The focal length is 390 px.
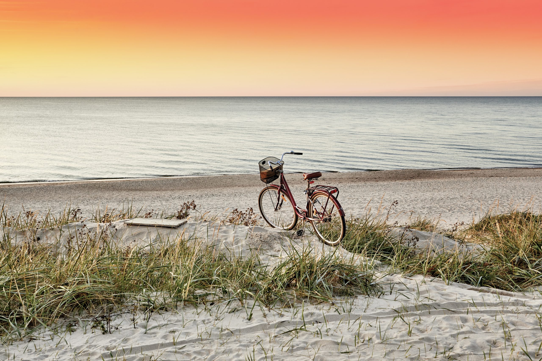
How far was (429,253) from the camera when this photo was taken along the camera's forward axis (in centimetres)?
544

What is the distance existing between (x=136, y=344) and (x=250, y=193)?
11626 mm

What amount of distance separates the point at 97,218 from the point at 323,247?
208 inches

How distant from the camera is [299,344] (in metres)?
3.31

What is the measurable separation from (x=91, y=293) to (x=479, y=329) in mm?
3770

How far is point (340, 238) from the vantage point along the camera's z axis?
600cm

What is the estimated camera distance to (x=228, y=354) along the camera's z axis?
10.5ft

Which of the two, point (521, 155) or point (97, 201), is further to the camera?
point (521, 155)

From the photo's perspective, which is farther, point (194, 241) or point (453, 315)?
point (194, 241)

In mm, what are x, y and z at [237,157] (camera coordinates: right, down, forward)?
(-2152, -1498, 25328)

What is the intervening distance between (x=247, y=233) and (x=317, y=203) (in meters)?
1.39

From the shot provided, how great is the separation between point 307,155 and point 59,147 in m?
18.5

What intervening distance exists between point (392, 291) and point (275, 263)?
4.62 feet

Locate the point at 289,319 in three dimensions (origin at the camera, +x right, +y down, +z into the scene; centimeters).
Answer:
(18, 132, 370)

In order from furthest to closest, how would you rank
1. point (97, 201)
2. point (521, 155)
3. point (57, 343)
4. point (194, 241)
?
point (521, 155), point (97, 201), point (194, 241), point (57, 343)

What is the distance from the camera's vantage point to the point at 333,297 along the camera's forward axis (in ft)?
13.8

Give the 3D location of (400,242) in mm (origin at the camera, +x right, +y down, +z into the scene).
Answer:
(2051, 981, 6168)

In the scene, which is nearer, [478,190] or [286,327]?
[286,327]

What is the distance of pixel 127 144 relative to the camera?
31125 mm

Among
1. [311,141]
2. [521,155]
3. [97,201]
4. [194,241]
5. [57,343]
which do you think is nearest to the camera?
[57,343]

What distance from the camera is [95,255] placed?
4.68 metres

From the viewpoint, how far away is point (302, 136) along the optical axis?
38.7 meters

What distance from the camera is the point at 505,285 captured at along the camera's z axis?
473cm
